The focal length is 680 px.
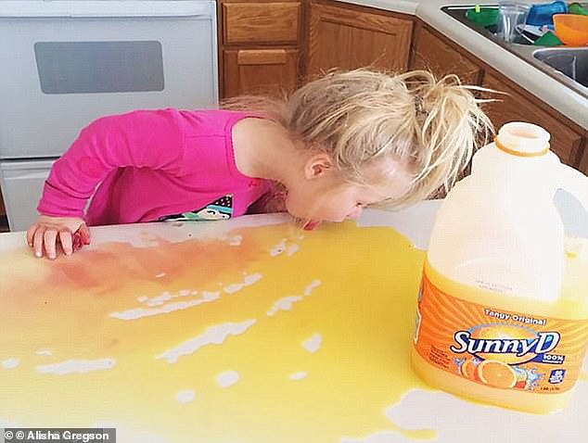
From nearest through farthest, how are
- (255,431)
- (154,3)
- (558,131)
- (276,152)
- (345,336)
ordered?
1. (255,431)
2. (345,336)
3. (276,152)
4. (558,131)
5. (154,3)

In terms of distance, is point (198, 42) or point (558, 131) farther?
point (198, 42)

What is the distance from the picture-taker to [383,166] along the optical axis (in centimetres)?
77

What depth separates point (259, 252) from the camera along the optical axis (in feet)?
2.71

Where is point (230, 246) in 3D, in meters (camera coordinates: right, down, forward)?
(-0.08, 0.03, 0.83)

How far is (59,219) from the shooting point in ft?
2.82

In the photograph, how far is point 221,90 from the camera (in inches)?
85.7

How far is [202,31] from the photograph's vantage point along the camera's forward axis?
2037mm

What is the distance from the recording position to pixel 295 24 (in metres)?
2.11

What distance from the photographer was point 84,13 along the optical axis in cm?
192

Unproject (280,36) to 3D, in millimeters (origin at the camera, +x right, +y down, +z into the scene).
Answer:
(-42, -582, 2125)

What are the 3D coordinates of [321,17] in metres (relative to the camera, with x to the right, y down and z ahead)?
(0.08, -0.62, 2.06)

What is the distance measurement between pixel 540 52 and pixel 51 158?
147 centimetres

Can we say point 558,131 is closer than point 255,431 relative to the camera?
No

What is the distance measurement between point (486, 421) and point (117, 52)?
1.71m

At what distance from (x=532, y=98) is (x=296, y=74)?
3.45 feet

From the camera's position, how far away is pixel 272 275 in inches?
31.0

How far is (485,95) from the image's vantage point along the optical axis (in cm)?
150

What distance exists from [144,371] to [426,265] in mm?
284

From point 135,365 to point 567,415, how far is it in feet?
1.33

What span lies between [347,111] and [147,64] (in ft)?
4.69

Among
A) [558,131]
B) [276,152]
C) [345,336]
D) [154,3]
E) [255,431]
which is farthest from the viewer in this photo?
[154,3]

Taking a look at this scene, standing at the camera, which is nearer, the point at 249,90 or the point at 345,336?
the point at 345,336
